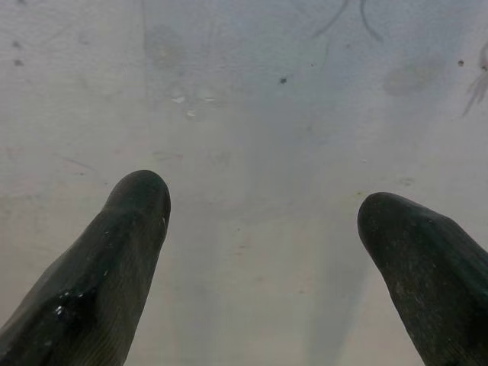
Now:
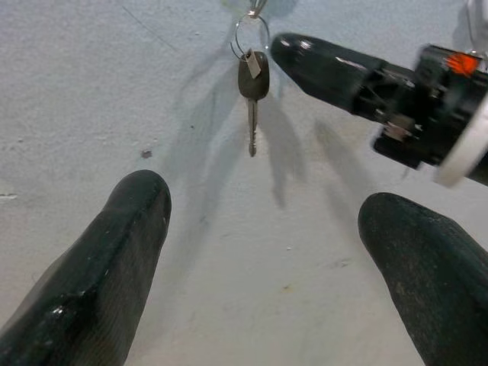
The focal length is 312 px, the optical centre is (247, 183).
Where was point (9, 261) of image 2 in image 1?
[191, 143]
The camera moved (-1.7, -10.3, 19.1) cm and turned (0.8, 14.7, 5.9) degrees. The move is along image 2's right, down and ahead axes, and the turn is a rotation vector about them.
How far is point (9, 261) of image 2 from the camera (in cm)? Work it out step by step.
Same point in image 1: (191, 143)
Lens distortion: small
Without the rotation = (191, 143) rotated by (-0.8, -14.7, -5.9) degrees = (99, 155)
Shift in y = 155 - 261 = -106 px
Pixels from centre = 155 - 183 = -28 px
Depth = (focal length * move down - pixels from centre * move ahead) / shift = (312 * (-10.3) - (-28) * 19.1) / (-106) = (-3213.6 - (-534.8)) / (-106) = -2678.8 / (-106) = 25.3 cm
